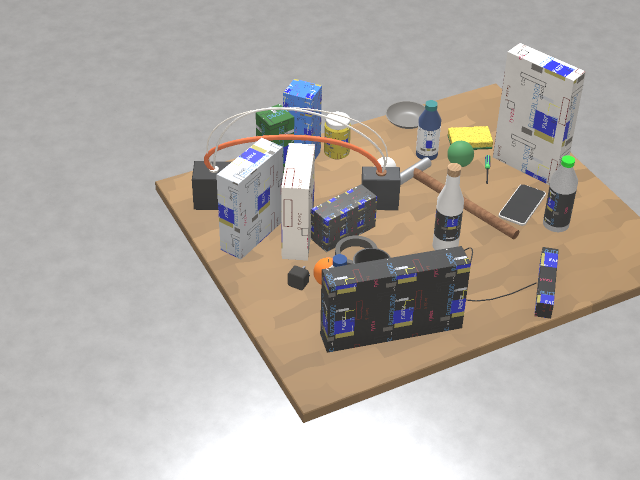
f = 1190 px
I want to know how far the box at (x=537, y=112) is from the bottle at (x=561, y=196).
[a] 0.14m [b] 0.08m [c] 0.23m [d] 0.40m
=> [c] 0.23m
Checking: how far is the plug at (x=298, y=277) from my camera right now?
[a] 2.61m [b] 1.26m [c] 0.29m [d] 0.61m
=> [a] 2.61m
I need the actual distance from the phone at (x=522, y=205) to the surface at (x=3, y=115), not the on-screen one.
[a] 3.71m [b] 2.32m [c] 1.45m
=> [b] 2.32m
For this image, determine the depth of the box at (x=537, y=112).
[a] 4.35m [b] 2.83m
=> [b] 2.83m
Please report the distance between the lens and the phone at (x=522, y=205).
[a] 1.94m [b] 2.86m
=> [b] 2.86m
